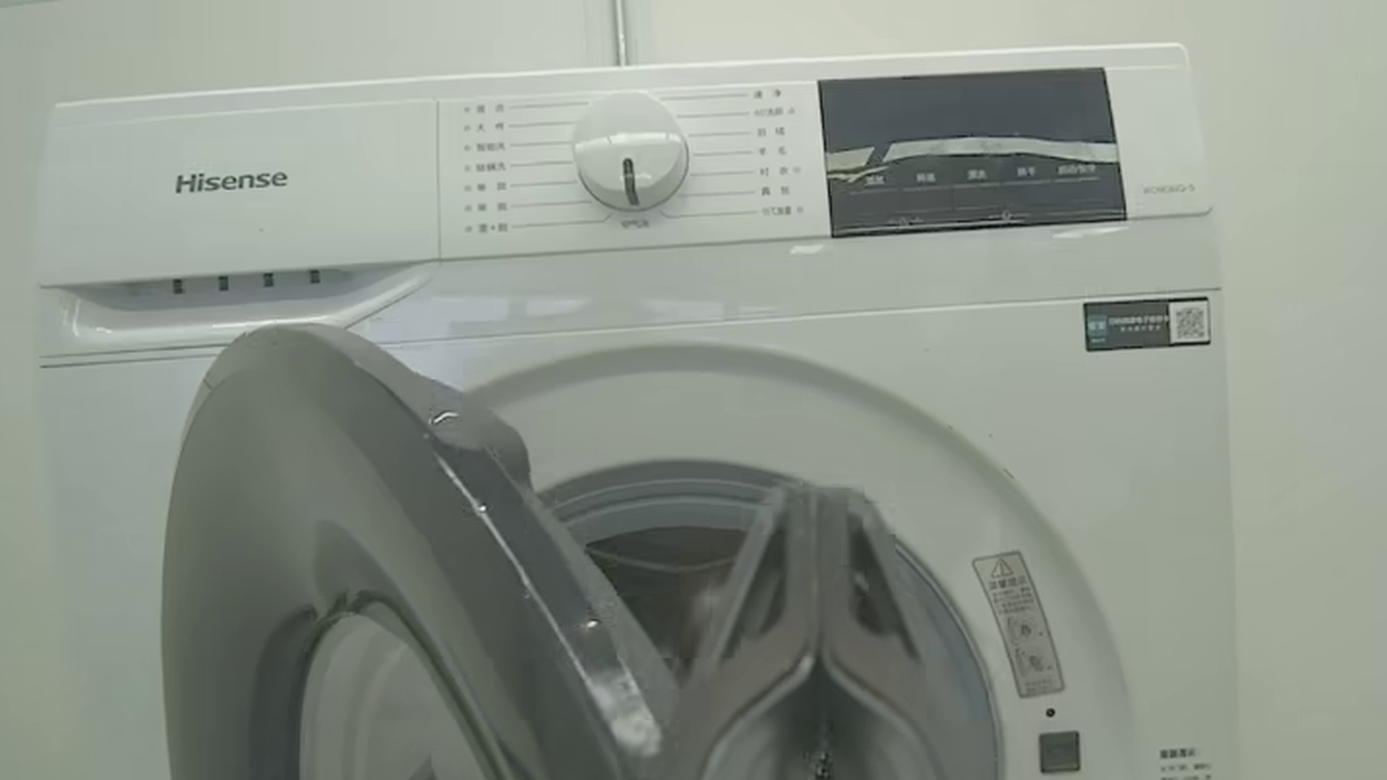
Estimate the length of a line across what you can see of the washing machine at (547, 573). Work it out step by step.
True size ~ 55.0 cm
Endpoints: (63, 591), (1229, 550)
Size in pixels = sqrt((1229 - 63)**2 + (591 - 550)**2) = 1167 px
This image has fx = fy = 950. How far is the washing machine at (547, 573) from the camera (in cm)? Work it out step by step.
Distance = focal length * true size / size in pixels = 950 * 55.0 / 1167 = 44.8 cm
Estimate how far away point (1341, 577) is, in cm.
105.1
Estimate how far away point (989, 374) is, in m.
0.439
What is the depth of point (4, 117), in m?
0.902
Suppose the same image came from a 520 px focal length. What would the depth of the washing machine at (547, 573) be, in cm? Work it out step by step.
Distance = focal length * true size / size in pixels = 520 * 55.0 / 1167 = 24.5 cm
